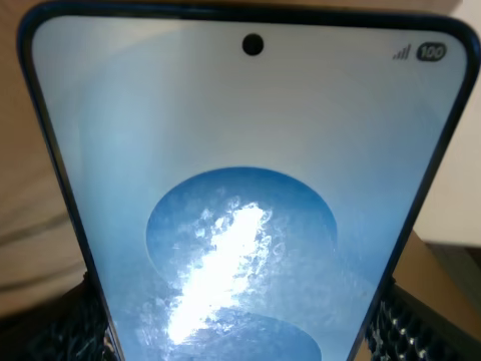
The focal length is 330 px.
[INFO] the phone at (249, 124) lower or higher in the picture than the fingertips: higher
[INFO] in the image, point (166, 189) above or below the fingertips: above
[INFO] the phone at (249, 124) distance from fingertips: 0.05 metres
